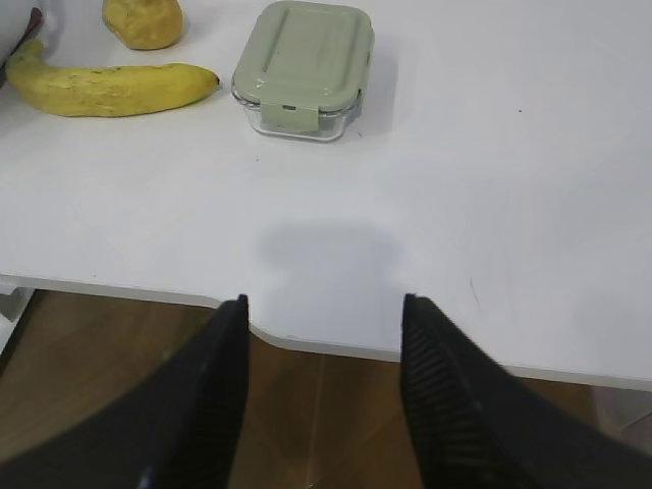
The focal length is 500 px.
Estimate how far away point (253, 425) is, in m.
1.086
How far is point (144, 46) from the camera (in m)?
0.494
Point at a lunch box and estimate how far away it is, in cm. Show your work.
Position in the image: (305, 67)
Edge pixels: (238, 62), (367, 78)
Size in the image = √((367 - 238)² + (78 - 62)²) = 130 px
Real size ≈ 10.3 cm
Depth = focal length × real size / size in the image = 500 × 10.3 / 130 = 39.6 cm
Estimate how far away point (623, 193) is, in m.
0.404
